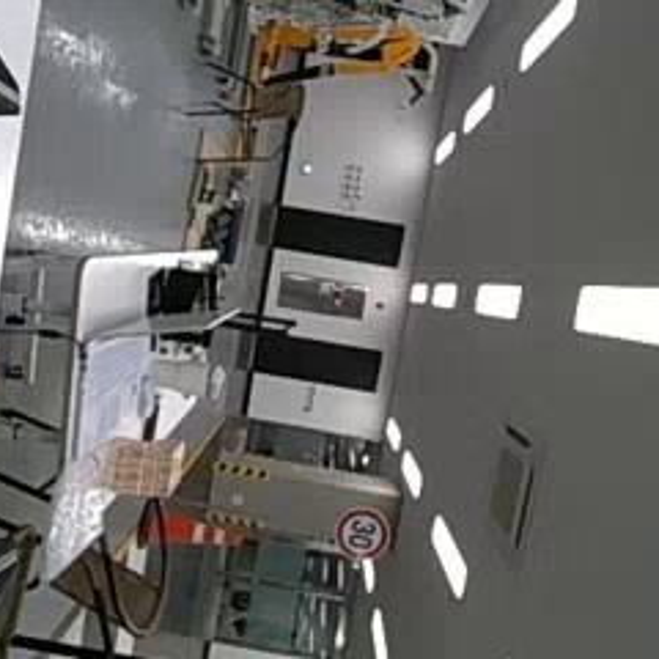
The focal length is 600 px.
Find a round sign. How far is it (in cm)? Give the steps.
Location: (363, 528)
Endpoints: (339, 534), (388, 534)
Apparent size = 388 - 339 = 49 px
Physical size ~ 41.3 cm
Distance = focal length * physical size / apparent size = 600 * 41.3 / 49 = 505.7 cm
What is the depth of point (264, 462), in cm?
846.7
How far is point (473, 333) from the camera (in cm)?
609.0
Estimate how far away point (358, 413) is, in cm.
926.0
